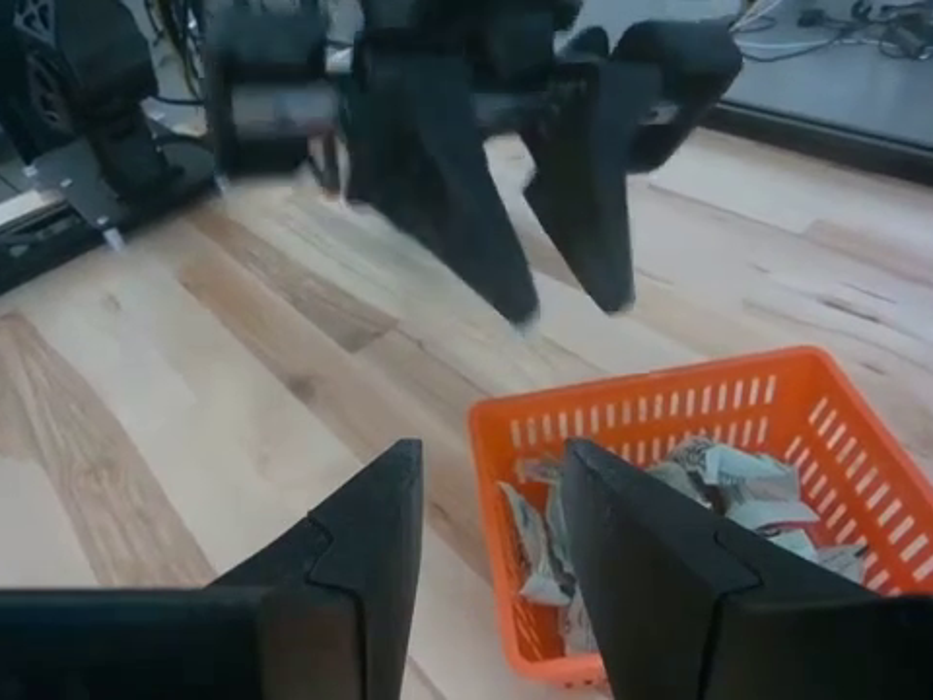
> The orange bin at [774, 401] — depth (cm)?
27.7 cm
> So is the orange bin left of the fingers, or right of them?
right
